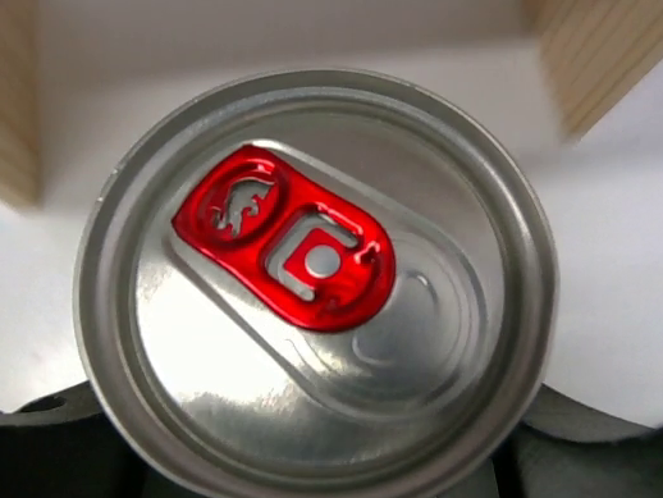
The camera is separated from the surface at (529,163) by 34 centimeters.
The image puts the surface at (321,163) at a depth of 9 centimeters.
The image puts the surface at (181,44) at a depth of 36 centimeters.
